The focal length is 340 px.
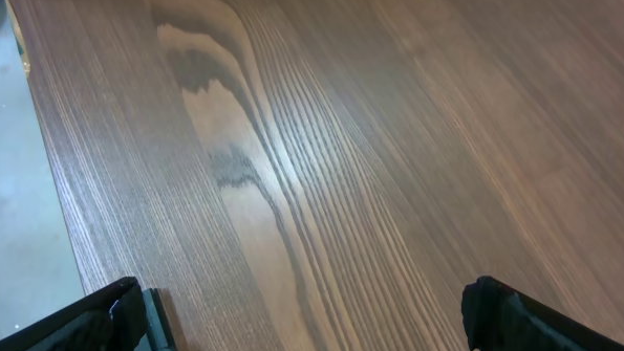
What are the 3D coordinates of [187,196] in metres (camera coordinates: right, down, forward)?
(-0.126, 0.021, 0.343)

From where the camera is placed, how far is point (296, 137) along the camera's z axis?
0.376 m

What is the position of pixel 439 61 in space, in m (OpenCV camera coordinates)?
(0.163, -0.145, 0.433)

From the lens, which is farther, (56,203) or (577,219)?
(577,219)

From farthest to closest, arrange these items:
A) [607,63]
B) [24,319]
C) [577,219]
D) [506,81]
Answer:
[607,63] → [506,81] → [577,219] → [24,319]

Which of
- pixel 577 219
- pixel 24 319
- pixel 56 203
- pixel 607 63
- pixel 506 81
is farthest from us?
pixel 607 63

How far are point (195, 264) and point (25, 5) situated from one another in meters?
0.375

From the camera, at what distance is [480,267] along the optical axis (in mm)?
348

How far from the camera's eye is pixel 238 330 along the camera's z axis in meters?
0.306

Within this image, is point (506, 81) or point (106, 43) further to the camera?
point (506, 81)

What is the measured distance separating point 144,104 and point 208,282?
0.675 feet

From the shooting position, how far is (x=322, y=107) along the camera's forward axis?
392mm

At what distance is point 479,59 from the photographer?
44.1cm

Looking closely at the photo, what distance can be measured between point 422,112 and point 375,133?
0.066 m

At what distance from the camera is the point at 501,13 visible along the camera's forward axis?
0.474 metres

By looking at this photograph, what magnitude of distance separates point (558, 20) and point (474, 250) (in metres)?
0.372

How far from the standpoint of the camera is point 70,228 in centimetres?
32.1

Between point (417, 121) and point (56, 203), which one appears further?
point (417, 121)

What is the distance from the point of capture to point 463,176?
38.0 centimetres

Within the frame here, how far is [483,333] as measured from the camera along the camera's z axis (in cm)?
8.9

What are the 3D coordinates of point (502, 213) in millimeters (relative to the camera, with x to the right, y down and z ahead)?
(208, 41, 371)

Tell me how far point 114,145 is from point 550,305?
1.562 ft

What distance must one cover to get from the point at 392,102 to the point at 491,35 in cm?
18.7
